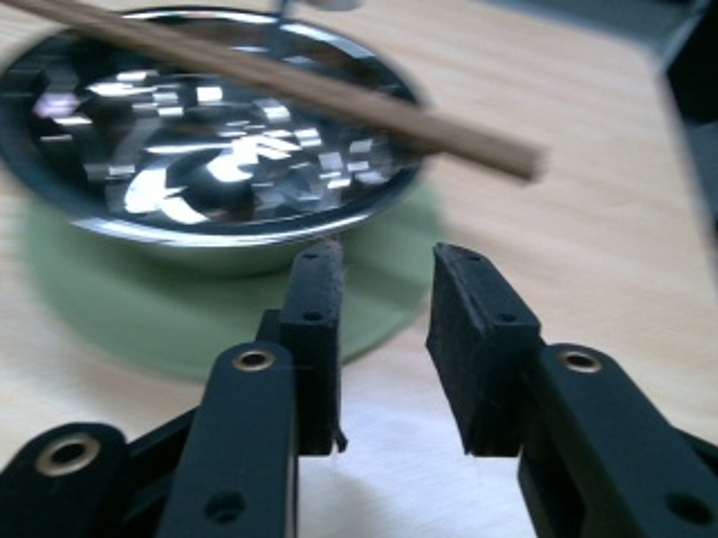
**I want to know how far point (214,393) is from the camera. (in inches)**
Around 2.5 inches

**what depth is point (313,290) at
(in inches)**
Around 3.3 inches

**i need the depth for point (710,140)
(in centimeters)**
Around 176.1 centimeters

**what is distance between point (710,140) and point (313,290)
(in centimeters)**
Around 214.8 centimeters

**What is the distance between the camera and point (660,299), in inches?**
Around 8.0 inches

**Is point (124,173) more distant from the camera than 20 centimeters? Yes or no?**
No

